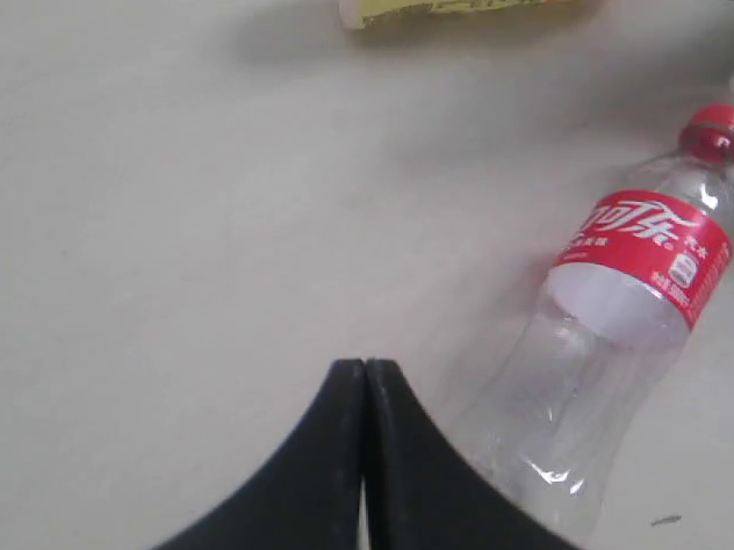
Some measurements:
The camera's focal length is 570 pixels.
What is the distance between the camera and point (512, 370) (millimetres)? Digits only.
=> 279
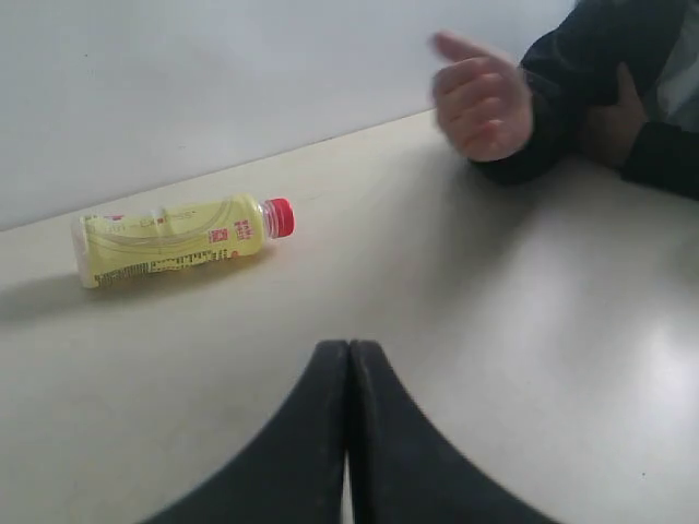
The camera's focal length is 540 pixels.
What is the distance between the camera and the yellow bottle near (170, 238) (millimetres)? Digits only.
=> 481
